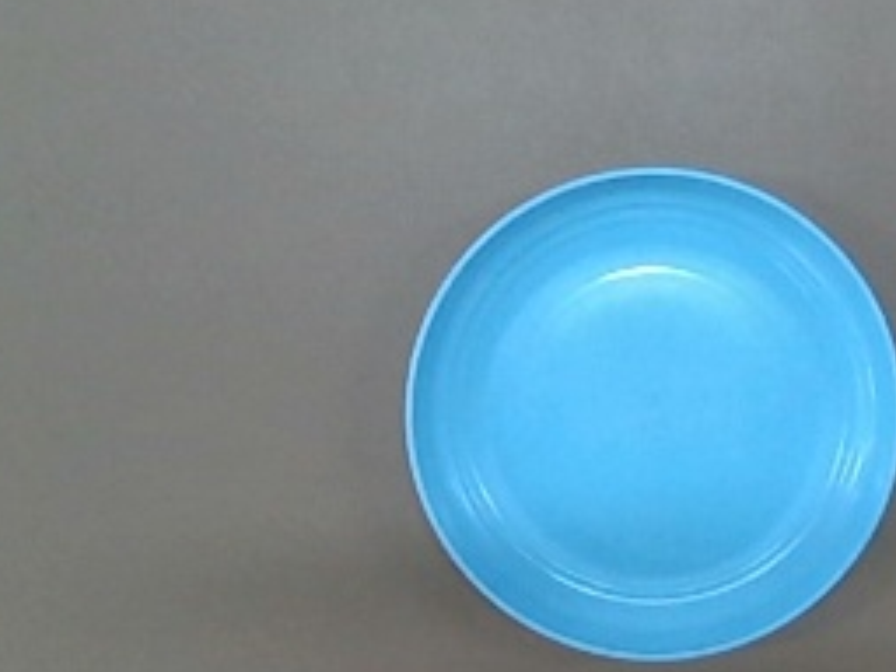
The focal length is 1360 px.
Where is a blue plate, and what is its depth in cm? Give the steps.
Pixel: (656, 369)
Endpoints: (654, 169), (654, 659)
Size in pixels = 659 - 169 = 490 px
Physical size: about 19.6 cm
Depth = focal length * physical size / size in pixels = 1360 * 19.6 / 490 = 54.4 cm
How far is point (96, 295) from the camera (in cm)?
55.4
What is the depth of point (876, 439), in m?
0.543
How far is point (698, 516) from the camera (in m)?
0.560
